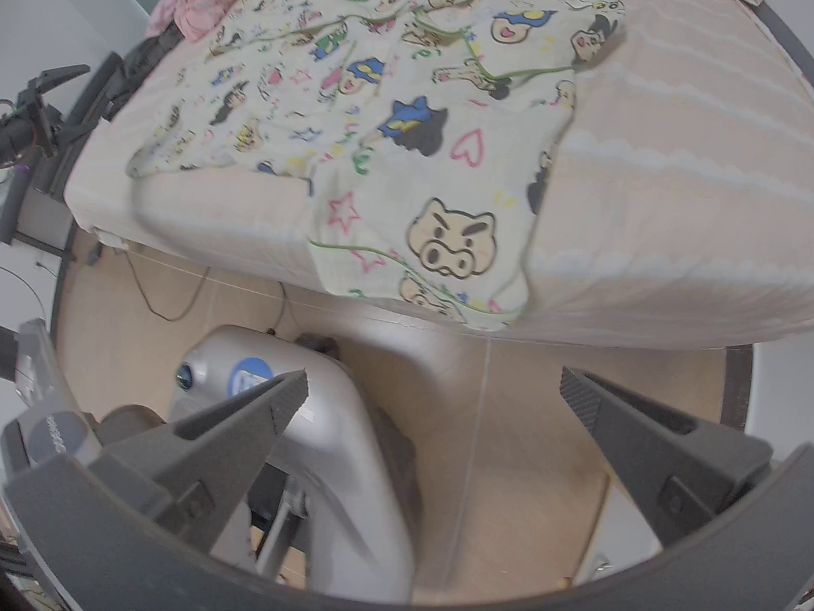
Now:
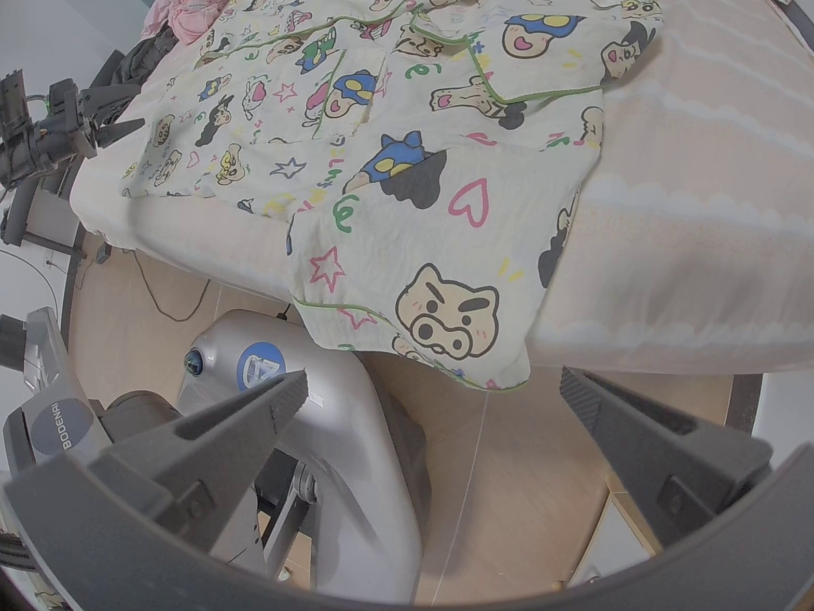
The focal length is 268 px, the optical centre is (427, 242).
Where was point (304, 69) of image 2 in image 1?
[317, 57]
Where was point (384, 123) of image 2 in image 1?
[393, 95]
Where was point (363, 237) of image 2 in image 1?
[378, 179]
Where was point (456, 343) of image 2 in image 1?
[461, 263]
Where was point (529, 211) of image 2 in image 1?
[516, 152]
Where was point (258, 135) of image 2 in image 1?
[275, 111]
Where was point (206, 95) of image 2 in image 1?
[219, 82]
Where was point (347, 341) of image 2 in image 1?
[357, 285]
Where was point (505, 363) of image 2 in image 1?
[504, 280]
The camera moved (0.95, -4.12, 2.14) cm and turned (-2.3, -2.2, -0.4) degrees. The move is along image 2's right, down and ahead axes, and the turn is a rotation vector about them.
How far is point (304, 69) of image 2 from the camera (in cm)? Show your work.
In image 1: (317, 57)
Lens distortion: too large to triangulate
Depth by eye ≈ 20.5 cm
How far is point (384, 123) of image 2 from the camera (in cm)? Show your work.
In image 1: (393, 95)
Lens distortion: too large to triangulate
Depth by eye ≈ 15.3 cm
